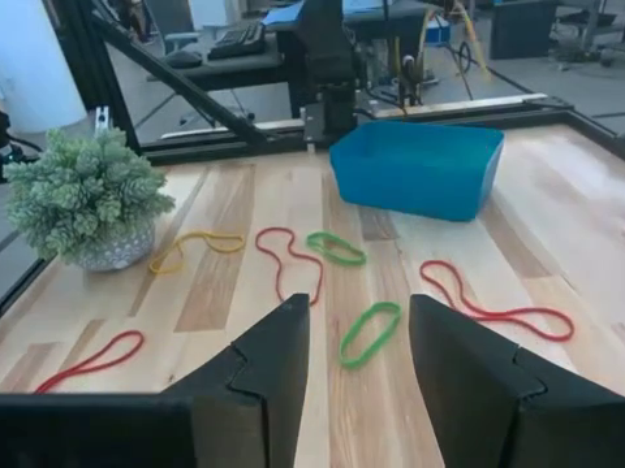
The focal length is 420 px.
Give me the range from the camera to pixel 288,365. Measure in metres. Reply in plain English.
Along the camera's viewing axis, pixel 288,365 is 0.073 meters out.

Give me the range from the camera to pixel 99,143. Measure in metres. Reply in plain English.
The camera is separated from pixel 99,143 by 0.417 meters.

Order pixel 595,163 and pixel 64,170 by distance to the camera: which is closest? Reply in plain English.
Of pixel 595,163 and pixel 64,170, the one in front from the camera's view is pixel 64,170.

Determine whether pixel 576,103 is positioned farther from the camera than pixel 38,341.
yes

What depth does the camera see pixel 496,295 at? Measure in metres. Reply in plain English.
The picture puts pixel 496,295 at a depth of 0.361 meters.

